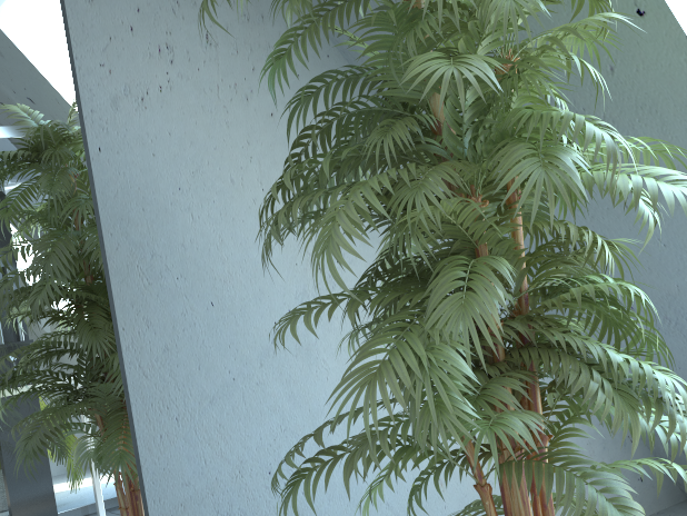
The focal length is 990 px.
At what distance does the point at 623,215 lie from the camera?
9.75ft

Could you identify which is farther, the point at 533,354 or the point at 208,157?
the point at 208,157

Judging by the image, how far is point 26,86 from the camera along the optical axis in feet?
8.61

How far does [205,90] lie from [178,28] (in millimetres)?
191

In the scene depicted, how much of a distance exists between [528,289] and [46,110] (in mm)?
1397

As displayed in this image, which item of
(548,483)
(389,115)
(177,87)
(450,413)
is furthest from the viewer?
(177,87)

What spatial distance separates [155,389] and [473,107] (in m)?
1.26

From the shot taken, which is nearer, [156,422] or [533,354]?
[533,354]

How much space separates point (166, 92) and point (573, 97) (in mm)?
1150

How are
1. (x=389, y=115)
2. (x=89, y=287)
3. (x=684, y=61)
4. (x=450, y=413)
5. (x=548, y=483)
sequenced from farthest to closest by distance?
1. (x=89, y=287)
2. (x=684, y=61)
3. (x=389, y=115)
4. (x=548, y=483)
5. (x=450, y=413)

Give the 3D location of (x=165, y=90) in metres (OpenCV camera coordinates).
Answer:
(-0.51, -0.48, 2.83)

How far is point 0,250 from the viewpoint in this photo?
2532 millimetres

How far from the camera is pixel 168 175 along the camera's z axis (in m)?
2.80

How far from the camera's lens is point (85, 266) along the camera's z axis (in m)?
2.65

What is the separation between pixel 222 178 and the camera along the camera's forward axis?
2901 mm

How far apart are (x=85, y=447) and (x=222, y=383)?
1.40 ft

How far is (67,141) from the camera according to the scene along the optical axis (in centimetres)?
267

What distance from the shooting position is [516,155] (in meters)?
1.65

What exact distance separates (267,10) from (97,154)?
744 mm

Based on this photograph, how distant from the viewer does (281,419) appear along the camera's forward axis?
9.55ft

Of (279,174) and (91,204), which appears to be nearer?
(91,204)

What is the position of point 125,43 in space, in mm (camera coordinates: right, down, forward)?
(-609, -596, 2778)

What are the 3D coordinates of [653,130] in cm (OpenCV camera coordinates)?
(84, -35, 267)
